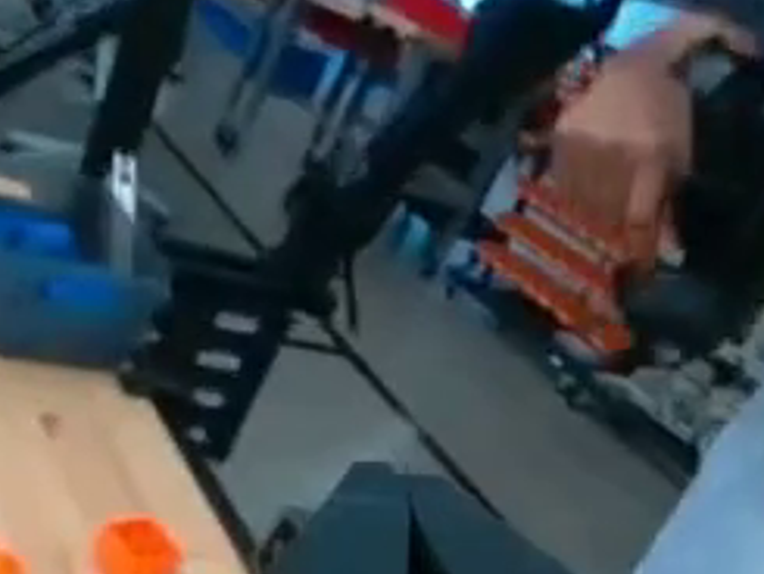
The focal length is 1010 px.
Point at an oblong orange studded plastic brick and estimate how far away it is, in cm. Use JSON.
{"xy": [135, 550], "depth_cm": 53.5}
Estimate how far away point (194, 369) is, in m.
0.990
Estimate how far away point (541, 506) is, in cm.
281.5
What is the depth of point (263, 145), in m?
4.286
